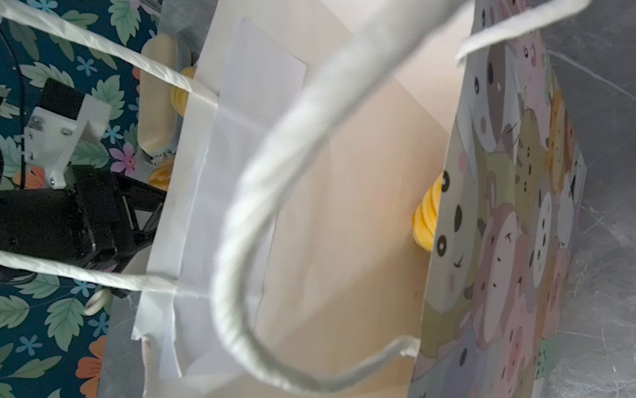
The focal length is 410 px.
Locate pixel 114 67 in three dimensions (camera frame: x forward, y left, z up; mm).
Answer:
(891, 334, 209)

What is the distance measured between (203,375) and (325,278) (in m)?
0.089

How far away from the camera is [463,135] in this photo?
4.39 inches

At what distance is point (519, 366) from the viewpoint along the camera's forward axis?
0.626 ft

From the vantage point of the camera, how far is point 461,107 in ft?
0.360

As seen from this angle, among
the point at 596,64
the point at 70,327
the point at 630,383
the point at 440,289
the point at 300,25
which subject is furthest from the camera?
the point at 70,327

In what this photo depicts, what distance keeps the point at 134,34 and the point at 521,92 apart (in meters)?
0.898

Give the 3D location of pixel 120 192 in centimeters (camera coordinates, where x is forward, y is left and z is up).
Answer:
(40.0, 15.1, 0.1)

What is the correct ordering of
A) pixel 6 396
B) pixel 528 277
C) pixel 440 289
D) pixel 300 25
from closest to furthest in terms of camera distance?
pixel 440 289 → pixel 528 277 → pixel 300 25 → pixel 6 396

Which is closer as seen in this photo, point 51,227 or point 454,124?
point 454,124

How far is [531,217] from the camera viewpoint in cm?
17.5

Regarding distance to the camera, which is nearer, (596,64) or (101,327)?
(596,64)

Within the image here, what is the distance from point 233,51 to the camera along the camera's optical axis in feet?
0.664

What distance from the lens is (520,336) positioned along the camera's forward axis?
185mm

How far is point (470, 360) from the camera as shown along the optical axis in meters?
0.131

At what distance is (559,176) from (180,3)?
2.575 ft

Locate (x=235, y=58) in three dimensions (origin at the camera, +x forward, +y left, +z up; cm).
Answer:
(20.4, 3.2, 5.6)

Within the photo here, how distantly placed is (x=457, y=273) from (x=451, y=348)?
0.075 ft

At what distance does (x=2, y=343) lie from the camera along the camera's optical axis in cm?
73.9

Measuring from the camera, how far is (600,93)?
322 mm

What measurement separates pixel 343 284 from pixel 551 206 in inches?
5.47

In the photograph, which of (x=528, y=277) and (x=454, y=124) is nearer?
(x=454, y=124)

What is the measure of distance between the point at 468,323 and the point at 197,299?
11.9cm
